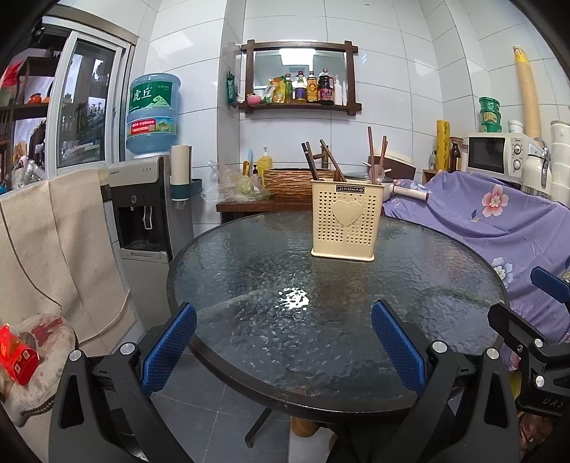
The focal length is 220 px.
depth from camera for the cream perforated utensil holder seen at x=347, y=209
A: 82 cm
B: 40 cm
B: 40 cm
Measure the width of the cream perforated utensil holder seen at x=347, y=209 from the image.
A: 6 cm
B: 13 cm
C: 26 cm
B: 13 cm
